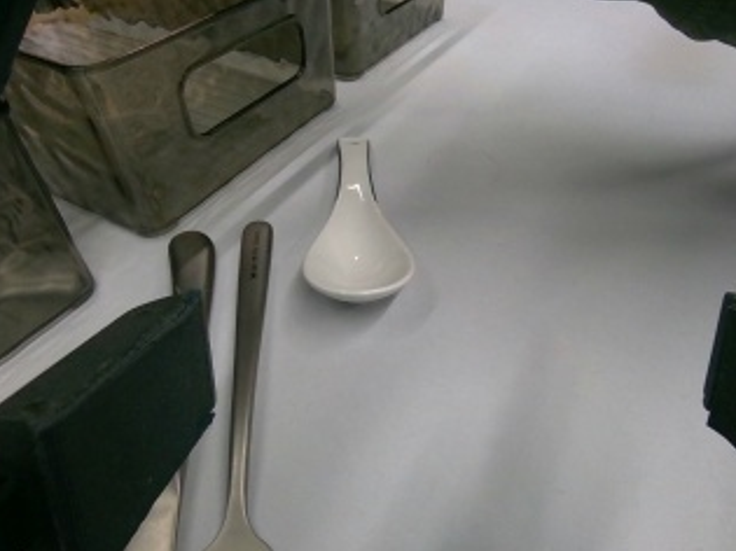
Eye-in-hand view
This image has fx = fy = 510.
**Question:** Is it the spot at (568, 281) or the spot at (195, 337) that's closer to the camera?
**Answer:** the spot at (195, 337)

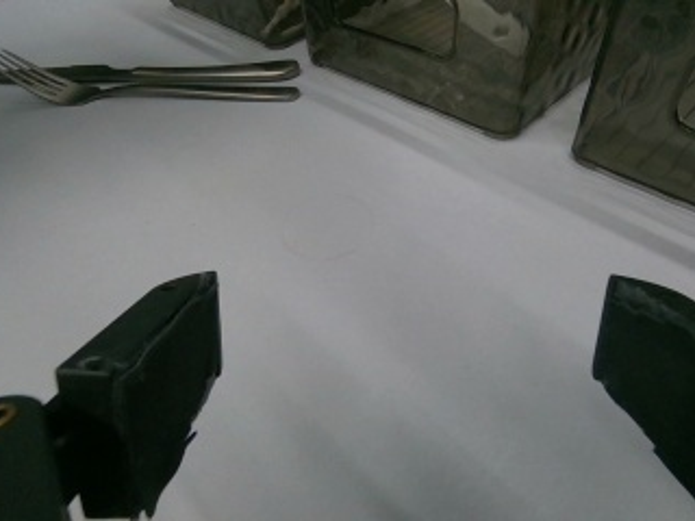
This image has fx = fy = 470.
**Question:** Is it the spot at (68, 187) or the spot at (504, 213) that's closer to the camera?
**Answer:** the spot at (504, 213)

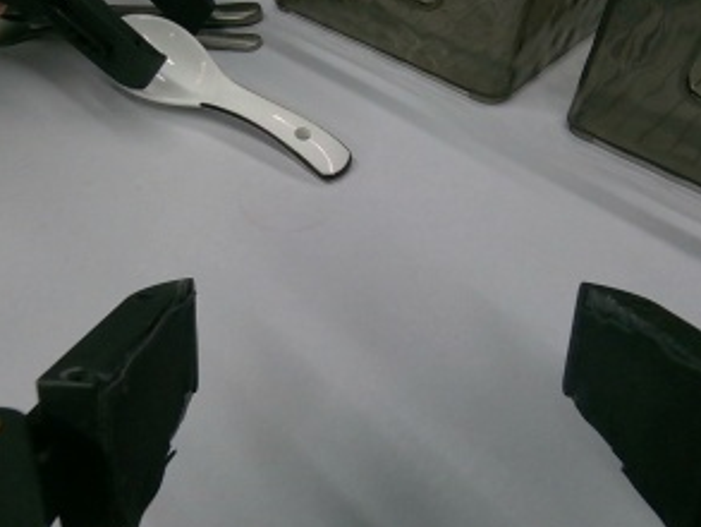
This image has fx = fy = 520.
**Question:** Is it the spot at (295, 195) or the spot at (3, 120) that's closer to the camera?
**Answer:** the spot at (295, 195)

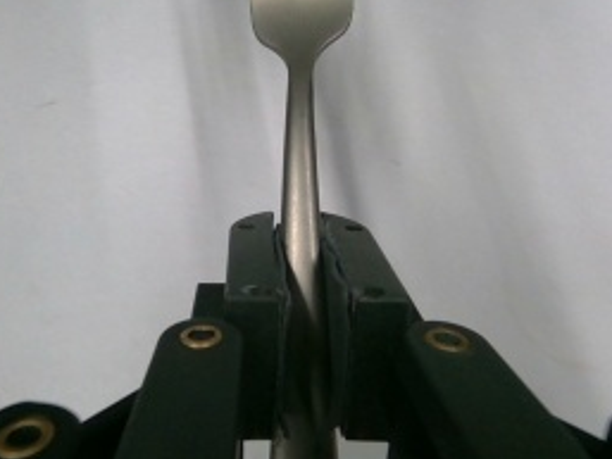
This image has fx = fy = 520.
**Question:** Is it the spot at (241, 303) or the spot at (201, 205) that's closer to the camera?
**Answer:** the spot at (241, 303)

